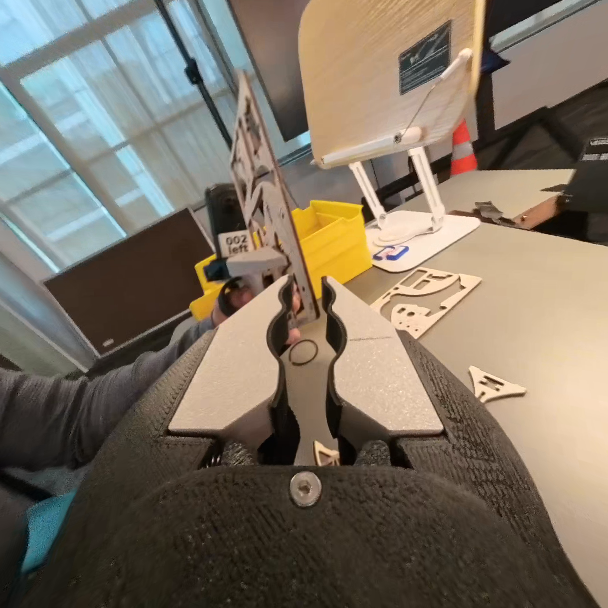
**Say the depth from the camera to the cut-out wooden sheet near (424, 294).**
32.8 cm.

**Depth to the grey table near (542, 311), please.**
24.3 cm.

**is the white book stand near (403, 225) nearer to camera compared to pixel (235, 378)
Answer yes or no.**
No.

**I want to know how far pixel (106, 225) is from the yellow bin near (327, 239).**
287.5 cm.

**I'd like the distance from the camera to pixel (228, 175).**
251.6 cm.

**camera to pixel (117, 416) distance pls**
31.1 cm.

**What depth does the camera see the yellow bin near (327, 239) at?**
38.8 cm.

